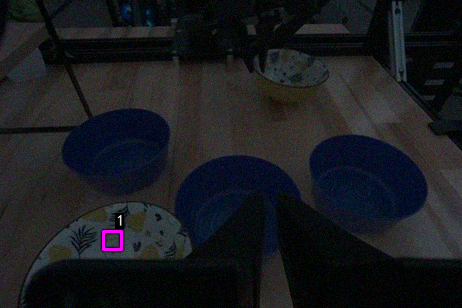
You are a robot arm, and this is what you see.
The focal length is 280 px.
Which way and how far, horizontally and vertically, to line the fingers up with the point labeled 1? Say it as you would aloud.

Left by fourteen centimetres and down by eleven centimetres.

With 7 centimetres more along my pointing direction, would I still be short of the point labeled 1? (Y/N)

Y.

